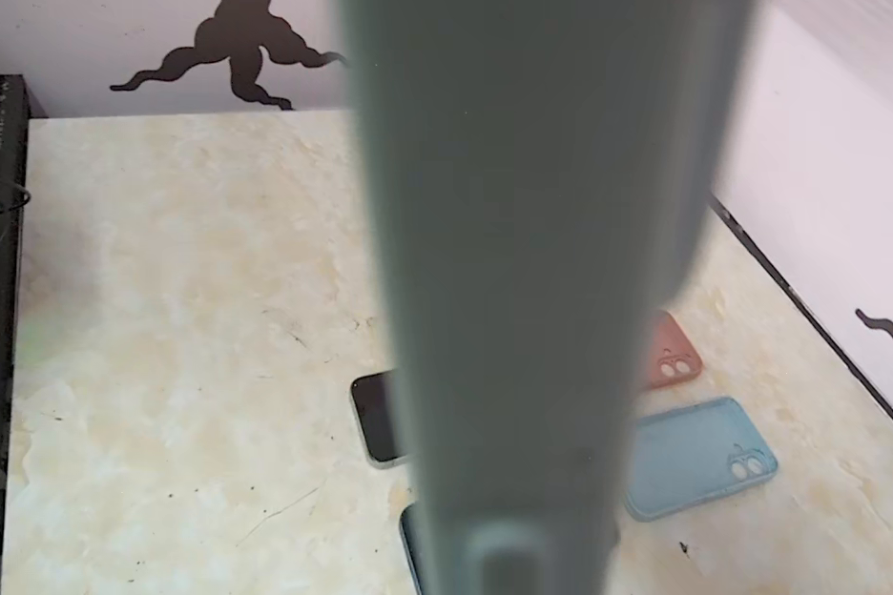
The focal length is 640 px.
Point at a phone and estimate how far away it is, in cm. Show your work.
Location: (369, 392)
Endpoints: (368, 375), (384, 467)
Span in pixels = √((384 - 368)² + (467 - 375)²) = 93 px
Real span ≈ 6.7 cm
Depth = focal length × real span / span in pixels = 640 × 6.7 / 93 = 46.1 cm
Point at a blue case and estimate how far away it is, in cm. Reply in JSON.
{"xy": [700, 448], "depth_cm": 53.9}
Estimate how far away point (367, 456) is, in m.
0.458
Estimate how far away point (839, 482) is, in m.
0.557
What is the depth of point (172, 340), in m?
0.480
